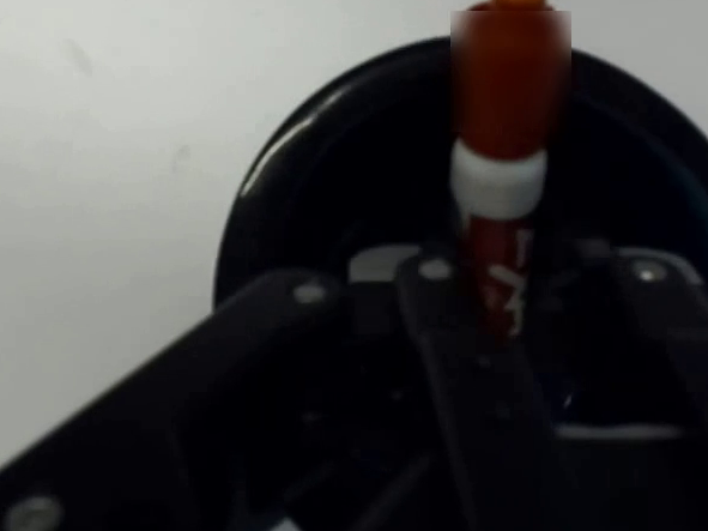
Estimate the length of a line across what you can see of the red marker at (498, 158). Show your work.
Physical span: about 1.7 cm
Opposite edges: (451, 158), (548, 158)
Span in pixels = 548 - 451 = 97 px
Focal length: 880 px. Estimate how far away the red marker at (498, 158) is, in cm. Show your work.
Depth = focal length * physical span / span in pixels = 880 * 1.7 / 97 = 15.4 cm
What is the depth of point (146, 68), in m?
0.27
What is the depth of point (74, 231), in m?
0.25
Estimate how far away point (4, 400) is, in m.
0.24
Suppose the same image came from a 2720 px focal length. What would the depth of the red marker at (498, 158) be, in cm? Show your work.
Depth = focal length * physical span / span in pixels = 2720 * 1.7 / 97 = 47.7 cm
